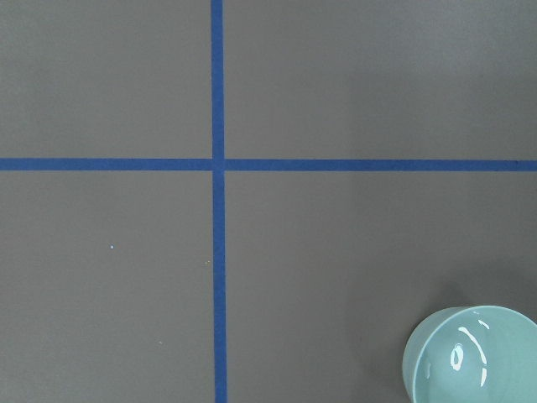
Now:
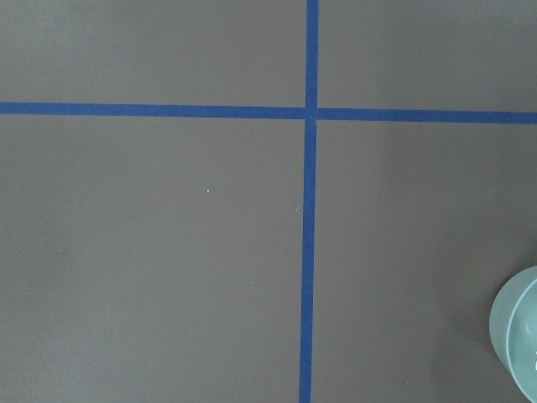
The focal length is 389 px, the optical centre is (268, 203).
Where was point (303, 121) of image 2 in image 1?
[210, 172]
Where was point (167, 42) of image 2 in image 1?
[66, 94]
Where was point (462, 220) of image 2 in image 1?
[372, 266]
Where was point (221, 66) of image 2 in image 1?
[125, 118]
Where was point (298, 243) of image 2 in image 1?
[208, 297]
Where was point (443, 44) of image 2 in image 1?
[346, 96]
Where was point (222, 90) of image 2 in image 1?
[126, 142]
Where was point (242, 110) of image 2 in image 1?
[147, 162]
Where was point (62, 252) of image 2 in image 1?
out of view
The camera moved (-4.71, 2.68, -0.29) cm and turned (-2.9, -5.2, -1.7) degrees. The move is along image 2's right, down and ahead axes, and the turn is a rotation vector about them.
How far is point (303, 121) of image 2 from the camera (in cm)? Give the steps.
Match in image 1: (210, 172)
Lens distortion: small
Without the rotation = (210, 172) rotated by (2.9, 5.2, 1.7) degrees = (247, 151)
Shift in x = 247 - 303 = -56 px
Pixels from centre = 247 - 268 = -21 px
Depth = (focal length · move right - pixels from centre · move ahead) / shift = (389 · (-4.71) - (-21) · (-0.29)) / (-56) = (-1832.19 - 6.09) / (-56) = -1838.28 / (-56) = 32.8 cm
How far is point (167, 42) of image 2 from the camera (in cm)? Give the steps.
Match in image 1: (66, 94)
Lens distortion: small
Without the rotation = (66, 94) rotated by (2.9, 5.2, 1.7) degrees = (110, 72)
Shift in x = 110 - 167 = -57 px
Pixels from centre = 110 - 268 = -158 px
Depth = (focal length · move right - pixels from centre · move ahead) / shift = (389 · (-4.71) - (-158) · (-0.29)) / (-57) = (-1832.19 - 45.82) / (-57) = -1878.01 / (-57) = 32.9 cm
